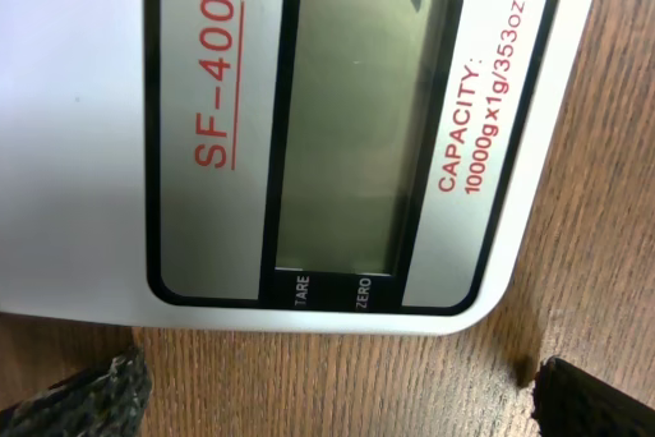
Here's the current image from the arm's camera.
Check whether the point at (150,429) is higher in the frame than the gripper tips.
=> no
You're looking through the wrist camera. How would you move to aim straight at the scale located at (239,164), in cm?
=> left by 1.5 and up by 5.4
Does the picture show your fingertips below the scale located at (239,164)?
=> yes
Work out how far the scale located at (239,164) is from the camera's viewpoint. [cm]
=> 6.1
